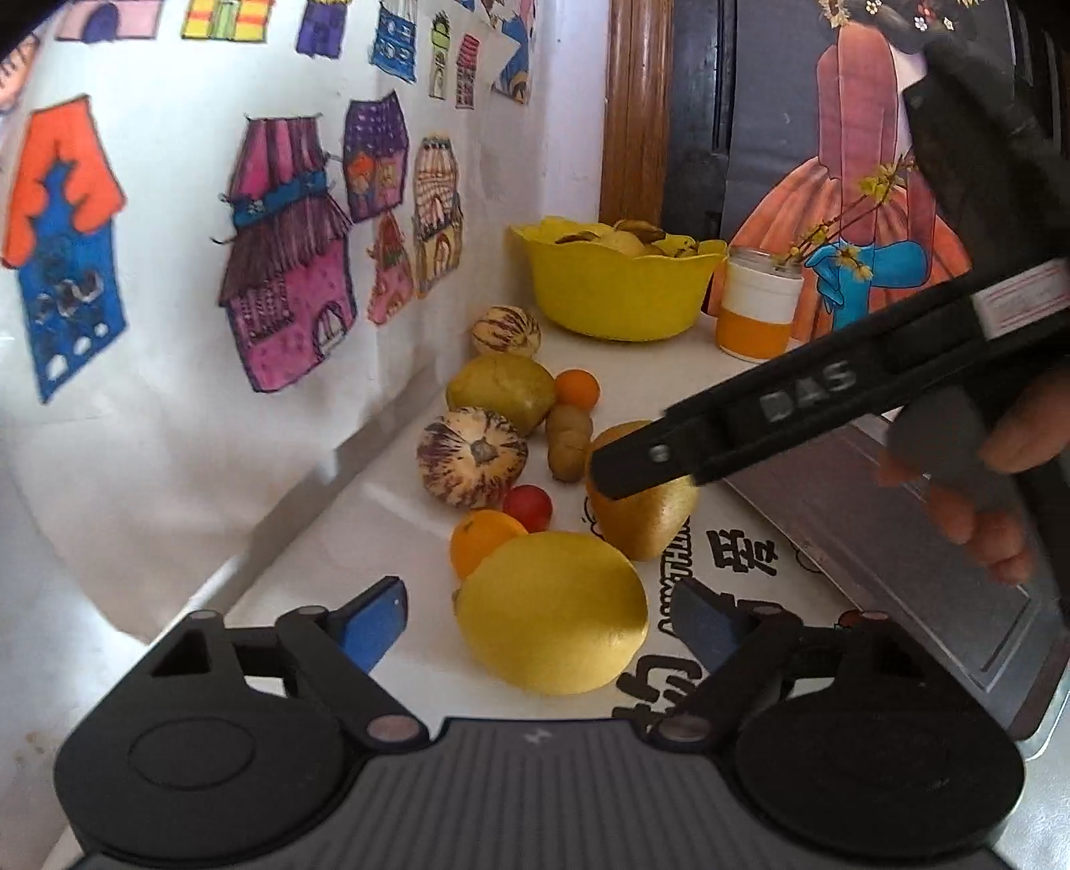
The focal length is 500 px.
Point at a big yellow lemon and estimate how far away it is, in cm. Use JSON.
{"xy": [555, 603], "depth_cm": 14.4}
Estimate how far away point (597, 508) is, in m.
0.22
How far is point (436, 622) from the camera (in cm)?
18.5
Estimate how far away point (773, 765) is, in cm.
4.8
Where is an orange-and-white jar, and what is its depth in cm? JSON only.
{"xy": [759, 312], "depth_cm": 43.1}
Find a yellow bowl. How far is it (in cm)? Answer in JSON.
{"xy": [615, 288], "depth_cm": 40.6}
